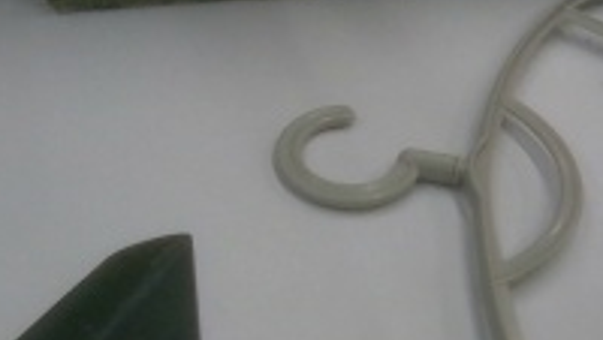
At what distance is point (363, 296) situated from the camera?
0.793 feet

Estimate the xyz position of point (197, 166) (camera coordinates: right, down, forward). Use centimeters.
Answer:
(-4.3, -0.1, 28.7)

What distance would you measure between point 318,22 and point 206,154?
0.123 meters

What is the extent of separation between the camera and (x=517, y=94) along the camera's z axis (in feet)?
1.122

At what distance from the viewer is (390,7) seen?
394 millimetres

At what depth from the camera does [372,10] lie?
0.391 m

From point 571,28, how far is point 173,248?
368mm

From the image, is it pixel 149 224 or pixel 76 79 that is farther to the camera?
pixel 76 79

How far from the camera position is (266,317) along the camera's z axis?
233mm

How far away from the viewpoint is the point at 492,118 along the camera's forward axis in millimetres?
313

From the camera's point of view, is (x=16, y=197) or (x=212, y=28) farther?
(x=212, y=28)

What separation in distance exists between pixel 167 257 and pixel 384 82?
0.264 metres

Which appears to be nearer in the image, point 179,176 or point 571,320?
point 571,320

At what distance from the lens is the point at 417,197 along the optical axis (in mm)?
281

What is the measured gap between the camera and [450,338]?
0.751 feet

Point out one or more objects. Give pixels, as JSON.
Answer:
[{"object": "hanger", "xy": [501, 257]}]

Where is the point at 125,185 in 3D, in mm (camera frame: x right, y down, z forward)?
(-71, 7, 277)

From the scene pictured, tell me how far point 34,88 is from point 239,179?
4.28 inches
